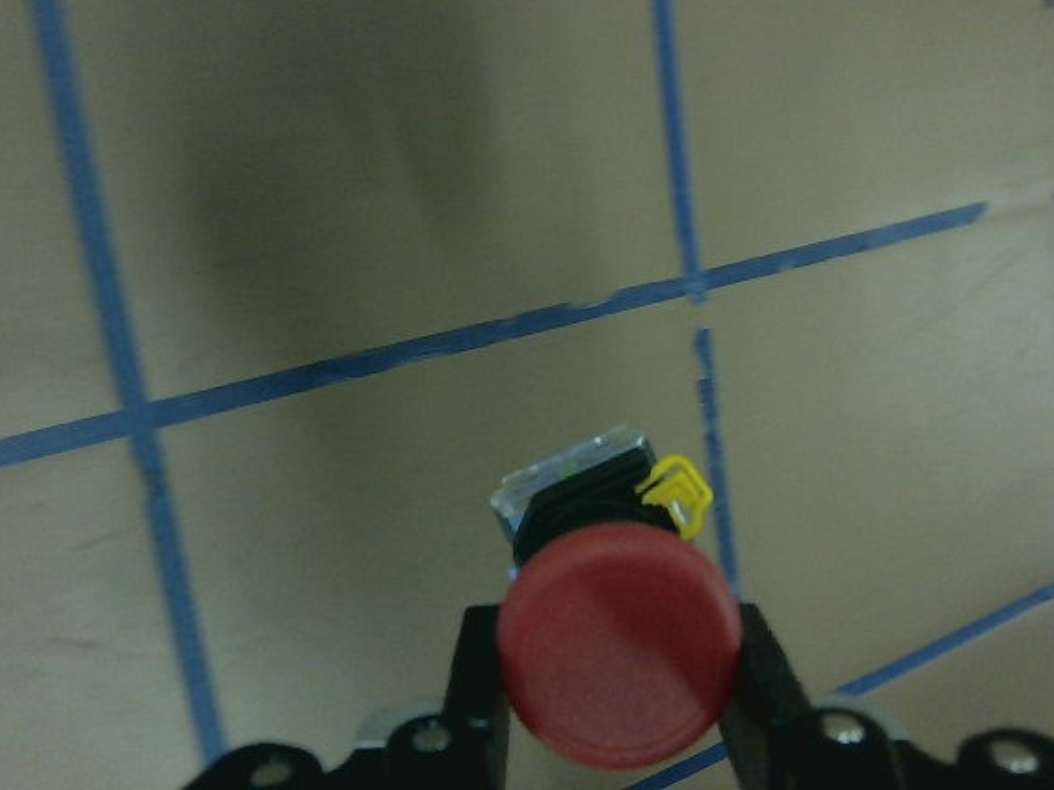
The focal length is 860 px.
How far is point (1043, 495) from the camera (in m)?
0.51
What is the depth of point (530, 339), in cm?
37.3
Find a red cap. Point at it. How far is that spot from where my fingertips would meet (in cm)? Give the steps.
Where the fingertips would meet: at (609, 656), depth ≈ 16.0 cm
Red cap: at (618, 631), depth ≈ 13.3 cm
Ahead = object depth - fingertip depth = 13.3 - 16.0 = -2.7 cm
Right of the fingertips ≈ -0.1 cm
Down from the fingertips ≈ -1.4 cm
Straight-line distance = √(ahead² + right² + down²) = √((-2.7)² + (-0.1)² + (-1.4)²) = 3.0 cm
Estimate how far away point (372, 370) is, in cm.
34.8
